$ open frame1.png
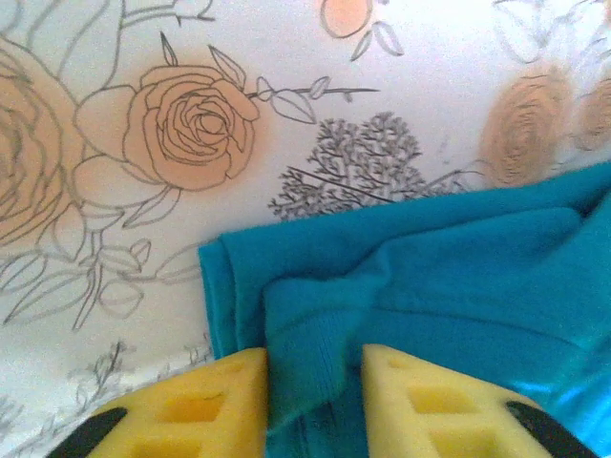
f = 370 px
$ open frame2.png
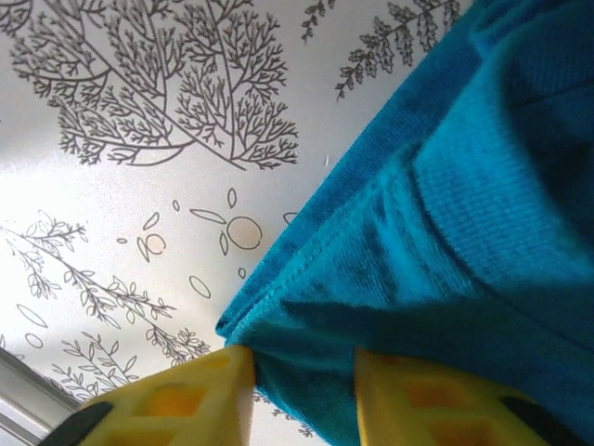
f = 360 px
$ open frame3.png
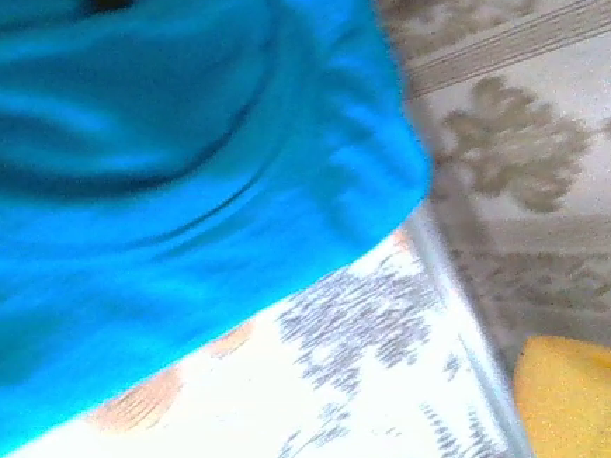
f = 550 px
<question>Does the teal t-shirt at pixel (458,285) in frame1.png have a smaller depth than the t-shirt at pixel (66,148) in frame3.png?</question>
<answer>yes</answer>
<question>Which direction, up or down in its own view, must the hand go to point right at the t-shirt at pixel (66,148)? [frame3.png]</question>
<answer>up</answer>
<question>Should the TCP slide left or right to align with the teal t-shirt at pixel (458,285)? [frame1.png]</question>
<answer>right</answer>
